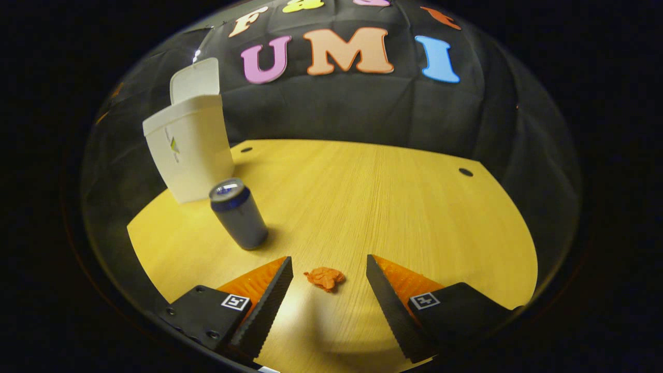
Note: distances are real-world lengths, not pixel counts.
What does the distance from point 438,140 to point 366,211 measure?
597 millimetres

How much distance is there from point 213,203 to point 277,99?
74.0 cm

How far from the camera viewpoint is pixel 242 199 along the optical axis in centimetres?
20.5

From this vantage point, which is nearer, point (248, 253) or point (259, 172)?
point (248, 253)

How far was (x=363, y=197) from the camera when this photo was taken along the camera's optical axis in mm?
365

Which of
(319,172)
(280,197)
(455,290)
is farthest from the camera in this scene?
(319,172)

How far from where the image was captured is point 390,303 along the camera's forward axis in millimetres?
88

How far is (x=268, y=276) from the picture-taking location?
11.4 cm

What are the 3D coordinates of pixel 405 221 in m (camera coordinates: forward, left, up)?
(0.295, -0.145, -0.041)

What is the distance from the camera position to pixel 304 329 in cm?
14.8

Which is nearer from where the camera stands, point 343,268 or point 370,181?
point 343,268

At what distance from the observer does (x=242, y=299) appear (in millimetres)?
74

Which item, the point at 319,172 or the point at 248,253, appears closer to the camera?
the point at 248,253

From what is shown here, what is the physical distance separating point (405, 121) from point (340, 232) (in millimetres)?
623

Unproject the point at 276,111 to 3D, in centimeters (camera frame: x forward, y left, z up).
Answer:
(70.4, 25.5, 51.2)

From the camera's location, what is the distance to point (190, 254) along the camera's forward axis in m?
0.233

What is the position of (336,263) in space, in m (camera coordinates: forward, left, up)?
(0.233, -0.013, -0.099)

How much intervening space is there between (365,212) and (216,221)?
0.317 metres

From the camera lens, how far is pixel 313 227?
0.296m

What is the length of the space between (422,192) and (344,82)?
590 mm

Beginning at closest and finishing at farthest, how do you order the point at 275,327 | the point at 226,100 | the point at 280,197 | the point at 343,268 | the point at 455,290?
the point at 455,290 → the point at 275,327 → the point at 343,268 → the point at 280,197 → the point at 226,100

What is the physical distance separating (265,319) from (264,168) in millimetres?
508

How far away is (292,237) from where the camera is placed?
0.910 ft
